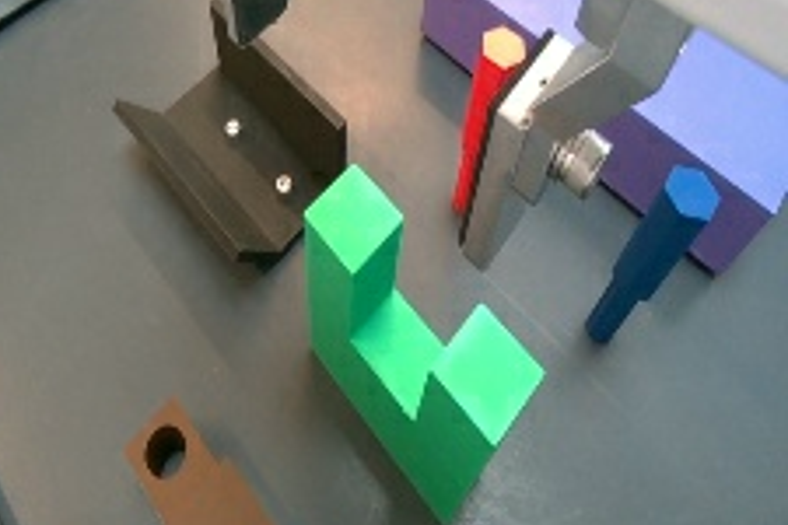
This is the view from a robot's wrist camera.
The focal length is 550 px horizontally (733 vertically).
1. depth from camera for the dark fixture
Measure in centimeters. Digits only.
36.4
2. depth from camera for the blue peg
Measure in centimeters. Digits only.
25.0
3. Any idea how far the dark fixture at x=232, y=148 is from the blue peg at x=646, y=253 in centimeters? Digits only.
24.4
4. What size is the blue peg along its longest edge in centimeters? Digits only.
9.7
